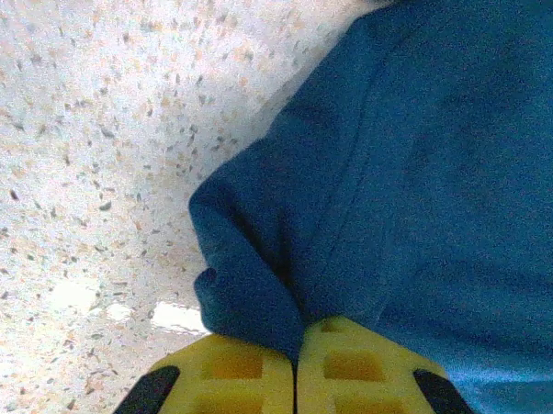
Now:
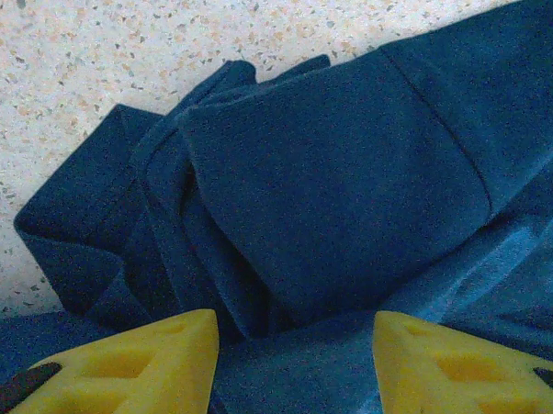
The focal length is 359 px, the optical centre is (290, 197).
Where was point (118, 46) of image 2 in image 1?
out of view
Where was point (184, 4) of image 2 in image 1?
out of view
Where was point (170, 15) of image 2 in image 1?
out of view
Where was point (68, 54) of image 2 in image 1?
out of view
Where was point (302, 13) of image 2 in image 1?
out of view
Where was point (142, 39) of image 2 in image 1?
out of view
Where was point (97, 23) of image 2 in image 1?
out of view
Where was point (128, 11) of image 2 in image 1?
out of view
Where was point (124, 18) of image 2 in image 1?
out of view
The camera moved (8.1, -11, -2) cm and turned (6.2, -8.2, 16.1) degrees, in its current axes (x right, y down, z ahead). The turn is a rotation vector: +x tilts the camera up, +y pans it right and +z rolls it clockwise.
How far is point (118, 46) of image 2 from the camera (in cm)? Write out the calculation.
Match in image 1: out of view, so can't triangulate
Depth by eye: about 14.6 cm
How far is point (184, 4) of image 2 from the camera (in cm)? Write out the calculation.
Match in image 1: out of view, so can't triangulate
Depth by eye: about 14.8 cm
